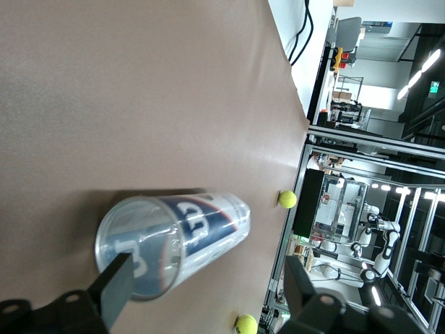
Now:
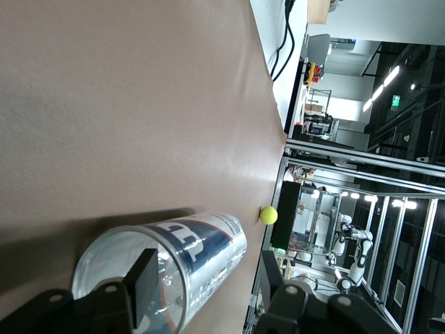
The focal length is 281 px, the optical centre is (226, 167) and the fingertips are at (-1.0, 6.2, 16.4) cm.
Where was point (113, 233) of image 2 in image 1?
[131, 201]
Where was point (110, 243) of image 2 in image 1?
[127, 206]
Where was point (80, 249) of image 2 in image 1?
[102, 211]
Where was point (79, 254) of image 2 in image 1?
[101, 215]
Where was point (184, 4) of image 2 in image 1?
out of view
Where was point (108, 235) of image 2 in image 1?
[126, 202]
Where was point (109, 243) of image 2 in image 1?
[126, 206]
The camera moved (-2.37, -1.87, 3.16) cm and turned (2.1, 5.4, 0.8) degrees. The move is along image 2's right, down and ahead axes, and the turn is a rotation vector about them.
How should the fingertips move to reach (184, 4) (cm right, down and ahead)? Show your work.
Match in image 1: out of view, so can't triangulate
Estimated depth ≈ 23.1 cm
Right of the camera = (x − centre x) × depth / focal length = (184 − 226) × 23.1 / 281 = -3.5 cm
Down from the camera = (y − centre y) × depth / focal length = (4 − 167) × 23.1 / 281 = -13.4 cm
From the fingertips = (right, down, depth) − fingertips = (-3.5, -13.4, 23.1) − (-1.0, 6.2, 16.4) = (-2.5, -19.6, 6.7) cm
Would closing now pinch that exact spot? no
